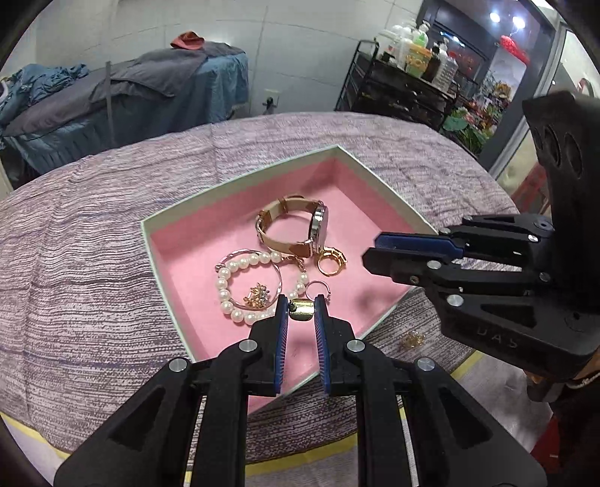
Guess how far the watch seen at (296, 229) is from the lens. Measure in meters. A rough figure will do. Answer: about 0.22 meters
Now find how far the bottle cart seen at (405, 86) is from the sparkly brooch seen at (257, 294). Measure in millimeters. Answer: about 825 millimeters
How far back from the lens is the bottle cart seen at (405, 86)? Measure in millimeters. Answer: about 603 millimeters
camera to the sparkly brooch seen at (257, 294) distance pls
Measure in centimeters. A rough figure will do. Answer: about 17 centimeters
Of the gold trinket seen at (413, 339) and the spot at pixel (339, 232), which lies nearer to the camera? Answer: the gold trinket seen at (413, 339)
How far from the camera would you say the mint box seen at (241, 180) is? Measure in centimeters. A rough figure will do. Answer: about 18 centimeters
